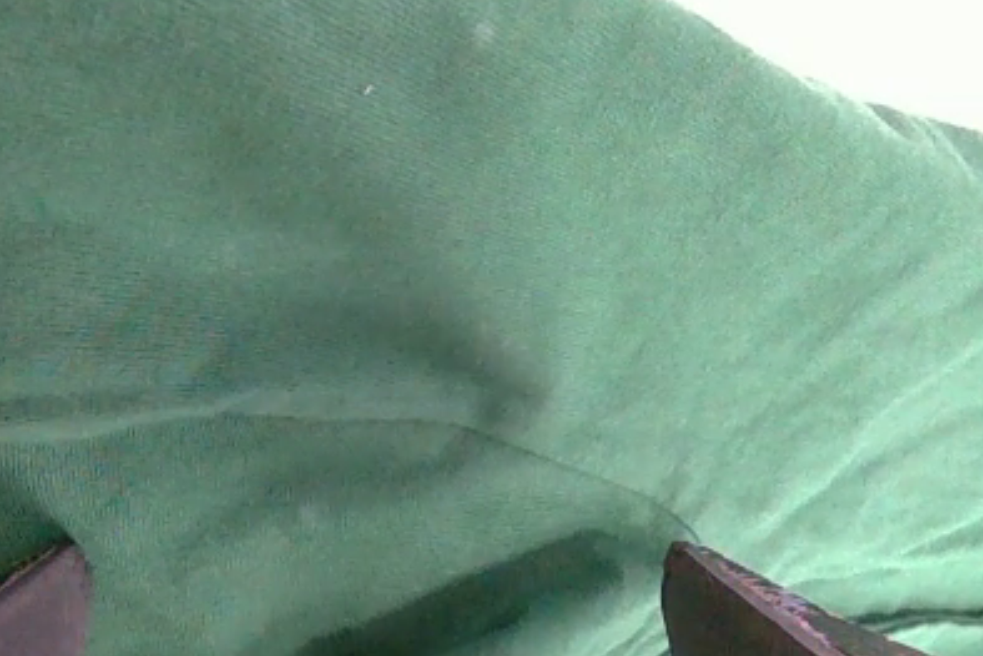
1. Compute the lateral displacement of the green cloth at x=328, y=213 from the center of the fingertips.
0.3 centimeters to the left
